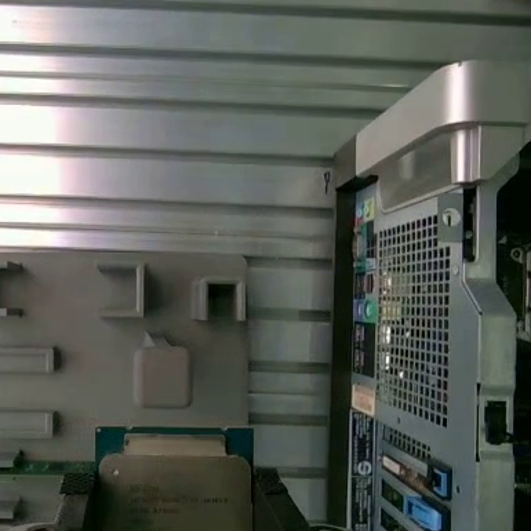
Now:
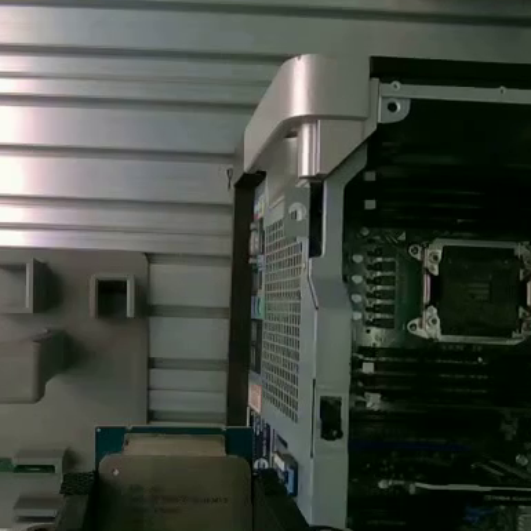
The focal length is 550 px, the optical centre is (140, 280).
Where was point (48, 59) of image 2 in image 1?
[145, 62]
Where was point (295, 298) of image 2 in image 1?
[439, 303]
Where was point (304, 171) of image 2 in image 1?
[458, 177]
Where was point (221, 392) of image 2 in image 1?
[323, 395]
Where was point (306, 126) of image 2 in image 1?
[462, 132]
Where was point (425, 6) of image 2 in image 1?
[520, 9]
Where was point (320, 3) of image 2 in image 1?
[415, 7]
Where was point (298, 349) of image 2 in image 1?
[446, 353]
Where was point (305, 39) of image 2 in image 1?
[396, 42]
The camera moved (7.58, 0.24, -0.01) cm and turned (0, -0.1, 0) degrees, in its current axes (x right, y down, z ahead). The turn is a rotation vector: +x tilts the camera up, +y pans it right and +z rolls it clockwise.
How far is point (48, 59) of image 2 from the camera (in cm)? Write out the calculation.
Match in image 1: (145, 62)
Lens distortion: small
Without the rotation = (145, 62) rotated by (0, 0.1, 0) degrees = (146, 62)
Disparity in x = 146 − 48 = 98 px
Pixels from centre = 146 − 140 = 6 px
Depth = (focal length × move right − pixels from centre × move ahead) ÷ disparity = (550 × 7.58 − 6 × (-0.01)) ÷ 98 = (4169 − (-0.06)) ÷ 98 = 4169.06 ÷ 98 = 42.5 cm
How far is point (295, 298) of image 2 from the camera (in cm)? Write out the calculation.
Match in image 1: (439, 303)
Lens distortion: small
Without the rotation = (439, 303) rotated by (0, 0.1, 0) degrees = (440, 303)
Disparity in x = 440 − 295 = 145 px
Pixels from centre = 440 − 140 = 300 px
Depth = (focal length × move right − pixels from centre × move ahead) ÷ disparity = (550 × 7.58 − 300 × (-0.01)) ÷ 145 = (4169 − (-3)) ÷ 145 = 4172 ÷ 145 = 28.8 cm
